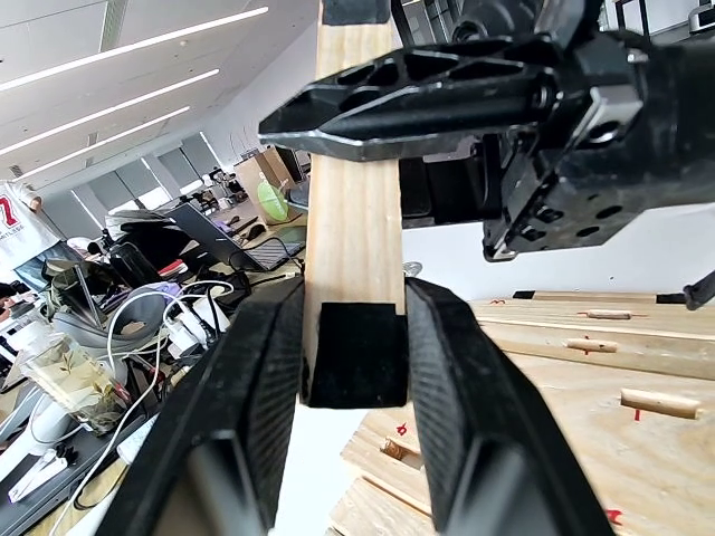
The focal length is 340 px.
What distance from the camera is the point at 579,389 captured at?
0.771 ft

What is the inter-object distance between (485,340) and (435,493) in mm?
32

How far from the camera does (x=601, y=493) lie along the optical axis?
0.594ft

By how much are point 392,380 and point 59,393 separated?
0.564 meters

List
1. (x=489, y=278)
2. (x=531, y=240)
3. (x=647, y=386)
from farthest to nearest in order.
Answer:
(x=489, y=278) > (x=647, y=386) > (x=531, y=240)

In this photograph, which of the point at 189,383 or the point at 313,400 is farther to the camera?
the point at 313,400

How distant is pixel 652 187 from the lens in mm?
100

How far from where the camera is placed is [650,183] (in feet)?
0.325

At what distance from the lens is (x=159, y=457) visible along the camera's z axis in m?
0.051

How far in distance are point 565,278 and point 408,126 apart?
0.359 meters

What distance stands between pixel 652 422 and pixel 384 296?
0.691ft

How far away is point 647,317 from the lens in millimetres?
265

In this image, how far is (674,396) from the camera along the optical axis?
0.677ft

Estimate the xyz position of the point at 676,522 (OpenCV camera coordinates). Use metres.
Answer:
(0.153, 0.117, 0.158)

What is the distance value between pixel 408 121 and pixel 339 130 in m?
0.019

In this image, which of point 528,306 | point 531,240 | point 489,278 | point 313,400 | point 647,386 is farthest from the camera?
point 489,278

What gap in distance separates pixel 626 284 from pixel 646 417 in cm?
17.4

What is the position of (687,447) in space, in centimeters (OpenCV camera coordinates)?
(18.0, 9.2, 18.1)

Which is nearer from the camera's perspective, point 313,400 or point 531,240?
point 313,400

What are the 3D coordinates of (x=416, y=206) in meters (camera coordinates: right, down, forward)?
(0.028, -0.032, 0.153)

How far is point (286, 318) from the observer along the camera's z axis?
7.6 centimetres

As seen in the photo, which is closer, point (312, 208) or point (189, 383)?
point (189, 383)

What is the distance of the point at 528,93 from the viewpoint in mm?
91
